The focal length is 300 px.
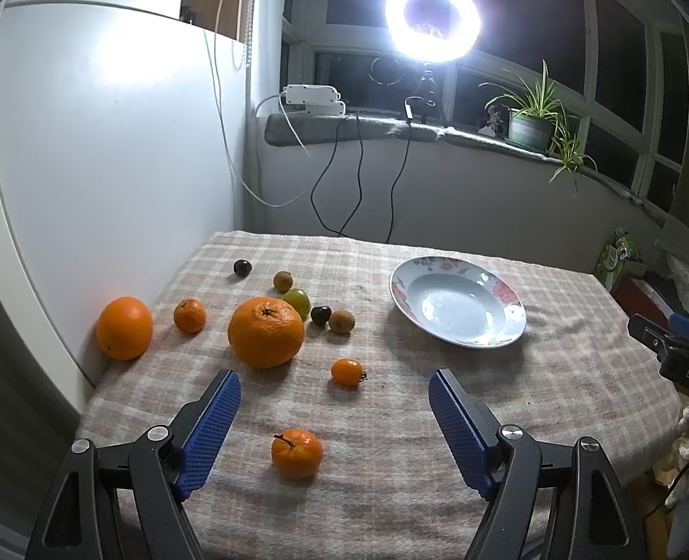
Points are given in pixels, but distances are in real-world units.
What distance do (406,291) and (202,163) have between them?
41.0 cm

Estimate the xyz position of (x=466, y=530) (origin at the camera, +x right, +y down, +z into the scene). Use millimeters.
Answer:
(93, 182, 145)

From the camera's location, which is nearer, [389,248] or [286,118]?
[389,248]

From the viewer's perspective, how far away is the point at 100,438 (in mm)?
171

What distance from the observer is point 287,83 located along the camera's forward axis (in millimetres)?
1124

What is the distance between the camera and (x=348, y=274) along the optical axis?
1.383 feet

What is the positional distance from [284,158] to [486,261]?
516mm

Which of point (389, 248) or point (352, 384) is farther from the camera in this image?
point (389, 248)

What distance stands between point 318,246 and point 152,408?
0.345m

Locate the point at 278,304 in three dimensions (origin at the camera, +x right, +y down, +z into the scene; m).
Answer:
(-0.062, 0.023, 0.276)

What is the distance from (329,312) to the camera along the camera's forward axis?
0.330 meters

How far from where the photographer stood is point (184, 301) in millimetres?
300

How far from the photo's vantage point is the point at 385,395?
0.832 ft

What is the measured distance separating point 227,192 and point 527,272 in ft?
2.068

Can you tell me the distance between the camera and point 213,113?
45.5 cm

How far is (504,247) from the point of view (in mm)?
784

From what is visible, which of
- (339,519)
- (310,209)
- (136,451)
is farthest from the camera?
(310,209)

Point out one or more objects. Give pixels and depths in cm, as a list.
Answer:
- mandarin [297, 453]: 17.6 cm
